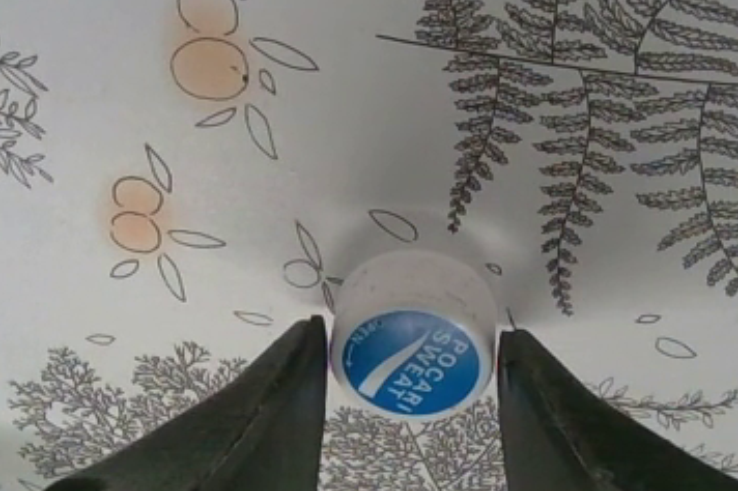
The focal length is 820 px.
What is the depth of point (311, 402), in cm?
12.4
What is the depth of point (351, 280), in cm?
14.8
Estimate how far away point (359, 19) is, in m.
0.127
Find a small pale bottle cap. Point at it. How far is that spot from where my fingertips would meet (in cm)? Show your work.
Where the fingertips would meet: at (411, 342), depth: about 14.9 cm
Small pale bottle cap: at (413, 322), depth: about 13.5 cm
Forward = object depth - fingertip depth = 13.5 - 14.9 = -1.4 cm
Right of the fingertips: about 0.1 cm
Down from the fingertips: about -0.5 cm
Distance = sqrt(forward^2 + right^2 + down^2) = sqrt((-1.4)^2 + 0.1^2 + (-0.5)^2) = 1.5 cm
